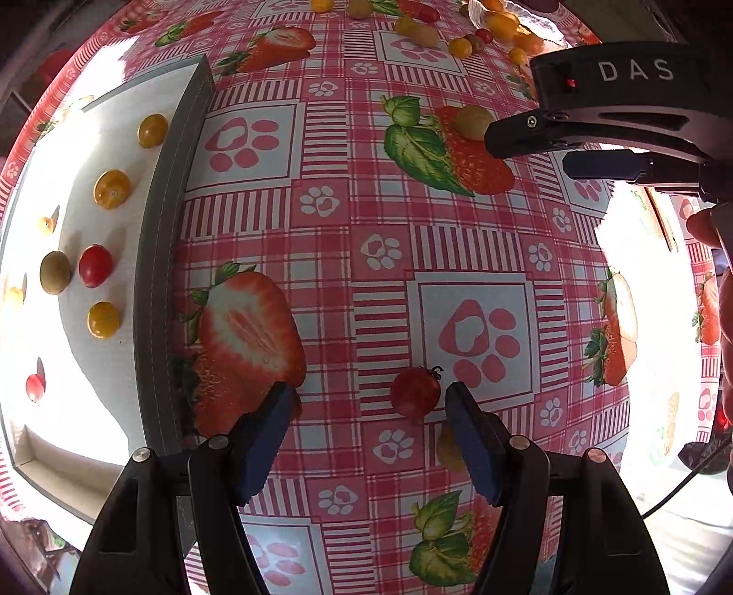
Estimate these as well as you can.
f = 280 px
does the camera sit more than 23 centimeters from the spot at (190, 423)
no
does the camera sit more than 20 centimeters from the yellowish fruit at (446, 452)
no
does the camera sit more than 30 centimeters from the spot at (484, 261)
no
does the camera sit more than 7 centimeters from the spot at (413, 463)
yes
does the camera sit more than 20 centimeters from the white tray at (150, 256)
no
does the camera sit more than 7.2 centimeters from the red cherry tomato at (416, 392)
yes
